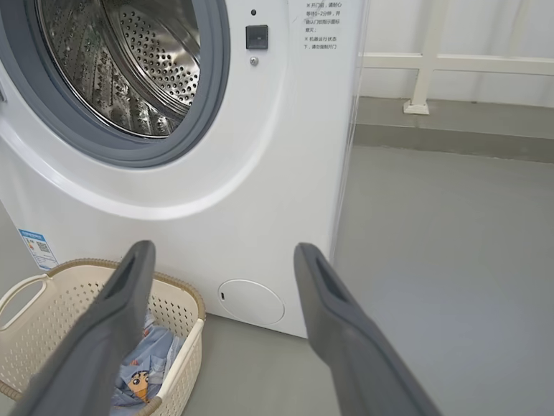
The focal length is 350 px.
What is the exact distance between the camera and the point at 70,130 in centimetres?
45.2

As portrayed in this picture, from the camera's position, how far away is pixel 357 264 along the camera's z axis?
2.422 ft

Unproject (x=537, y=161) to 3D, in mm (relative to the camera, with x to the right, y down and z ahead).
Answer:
(695, -128, 1071)

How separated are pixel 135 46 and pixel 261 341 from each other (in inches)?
22.08

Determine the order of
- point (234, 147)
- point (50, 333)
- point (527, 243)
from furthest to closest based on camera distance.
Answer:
point (527, 243) → point (50, 333) → point (234, 147)

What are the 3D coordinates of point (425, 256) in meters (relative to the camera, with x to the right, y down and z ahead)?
(0.290, 0.095, 0.769)

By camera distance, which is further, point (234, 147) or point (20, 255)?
point (20, 255)

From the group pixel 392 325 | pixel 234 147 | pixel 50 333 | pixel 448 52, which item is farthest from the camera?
pixel 448 52

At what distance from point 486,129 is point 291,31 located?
0.935 m

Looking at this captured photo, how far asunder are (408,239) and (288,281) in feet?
1.315

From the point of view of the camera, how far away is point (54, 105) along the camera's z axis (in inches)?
17.60

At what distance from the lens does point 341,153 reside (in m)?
0.376

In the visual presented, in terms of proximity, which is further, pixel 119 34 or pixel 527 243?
pixel 527 243

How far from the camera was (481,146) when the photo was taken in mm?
1079

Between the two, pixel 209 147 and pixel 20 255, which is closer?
pixel 209 147

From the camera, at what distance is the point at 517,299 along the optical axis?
2.260 feet

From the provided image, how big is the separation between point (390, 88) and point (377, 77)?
0.051m

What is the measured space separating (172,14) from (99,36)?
13.1 centimetres

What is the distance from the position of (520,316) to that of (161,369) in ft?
1.923

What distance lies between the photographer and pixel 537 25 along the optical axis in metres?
1.005

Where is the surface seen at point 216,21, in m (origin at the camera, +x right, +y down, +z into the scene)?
(-0.058, -0.180, 0.331)

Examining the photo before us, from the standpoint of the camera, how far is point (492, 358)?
0.592m

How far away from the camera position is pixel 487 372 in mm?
574
